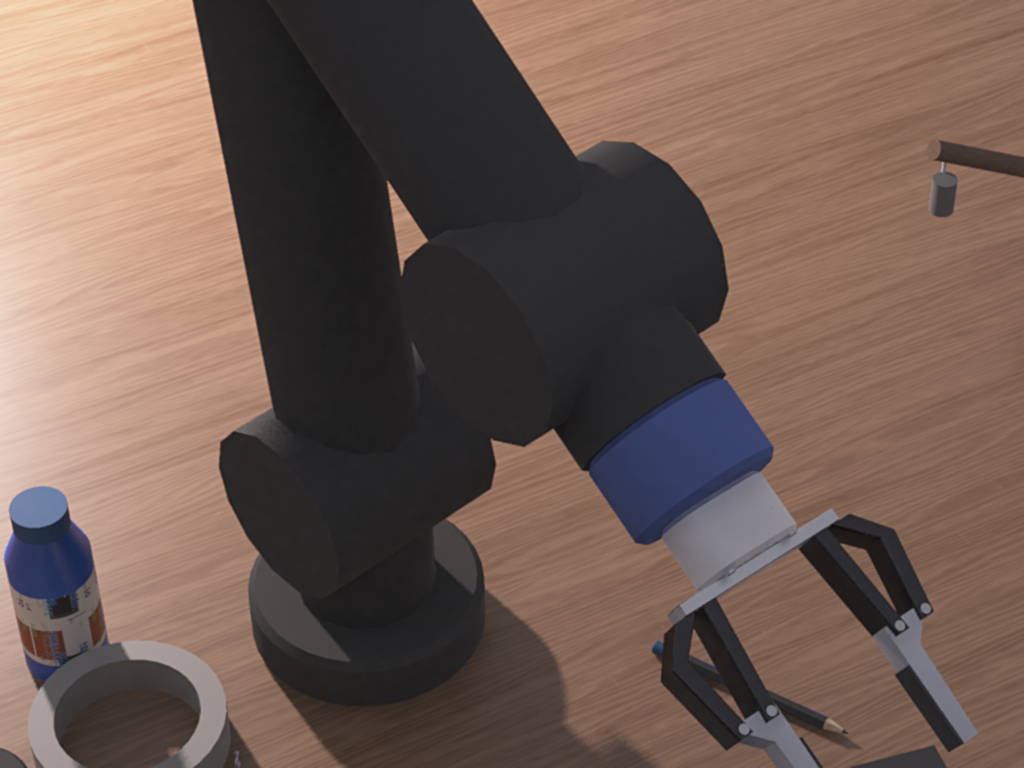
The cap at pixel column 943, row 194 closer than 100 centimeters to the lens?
no

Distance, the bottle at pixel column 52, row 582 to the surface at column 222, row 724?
11 centimeters

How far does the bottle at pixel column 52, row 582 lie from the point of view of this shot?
127 centimeters

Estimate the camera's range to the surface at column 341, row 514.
121 centimeters

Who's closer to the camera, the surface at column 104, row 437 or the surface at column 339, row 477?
the surface at column 339, row 477

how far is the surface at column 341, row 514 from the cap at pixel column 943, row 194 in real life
38 centimeters

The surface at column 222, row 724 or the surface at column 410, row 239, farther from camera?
the surface at column 410, row 239

